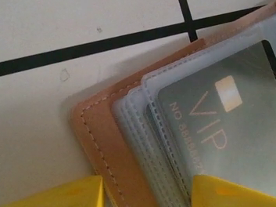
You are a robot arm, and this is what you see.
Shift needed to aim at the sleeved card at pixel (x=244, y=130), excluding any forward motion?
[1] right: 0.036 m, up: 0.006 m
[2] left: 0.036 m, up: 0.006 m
1

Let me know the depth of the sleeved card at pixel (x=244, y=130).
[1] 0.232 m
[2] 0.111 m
2

